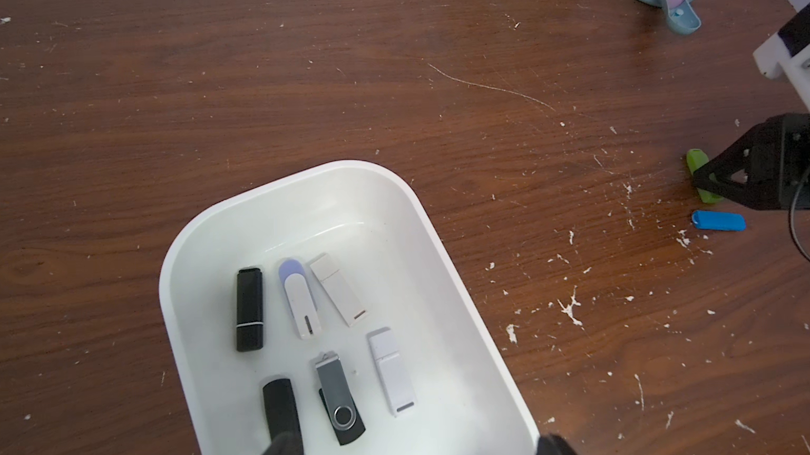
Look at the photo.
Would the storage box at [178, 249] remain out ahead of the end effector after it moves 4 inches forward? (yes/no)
Yes.
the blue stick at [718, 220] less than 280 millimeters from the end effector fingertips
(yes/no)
No.
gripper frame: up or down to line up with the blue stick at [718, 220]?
Down.
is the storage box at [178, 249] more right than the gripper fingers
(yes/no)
No.
